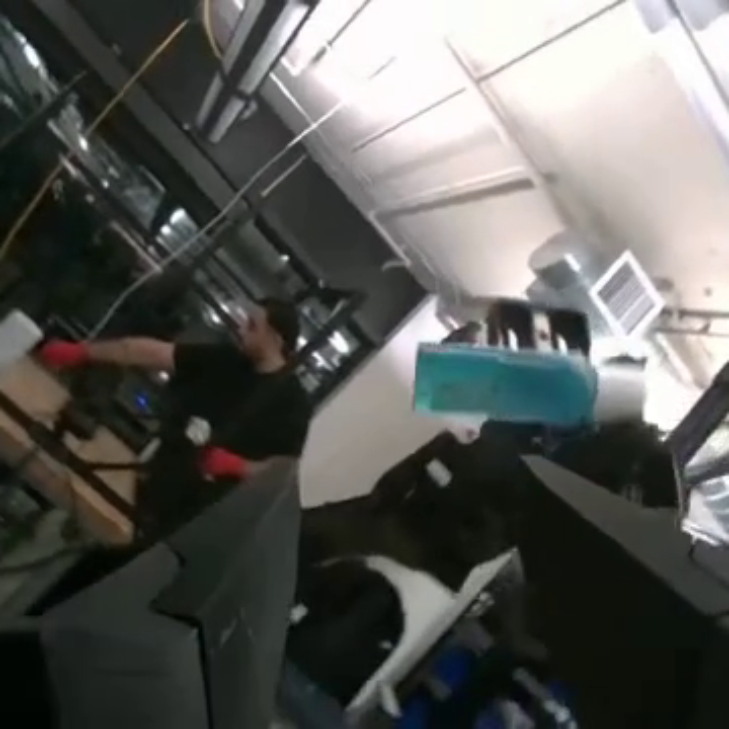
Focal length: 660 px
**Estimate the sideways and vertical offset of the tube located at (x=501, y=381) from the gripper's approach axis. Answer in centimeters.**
It's 4.9 cm to the right and 4.0 cm down in the gripper's frame.

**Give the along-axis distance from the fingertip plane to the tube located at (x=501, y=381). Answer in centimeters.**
It's 15.3 cm.

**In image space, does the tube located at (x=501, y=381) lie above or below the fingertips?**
The tube located at (x=501, y=381) appears above the fingertips in the 2D image.

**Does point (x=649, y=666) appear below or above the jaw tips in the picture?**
Point (x=649, y=666) appears below the jaw tips in the picture.

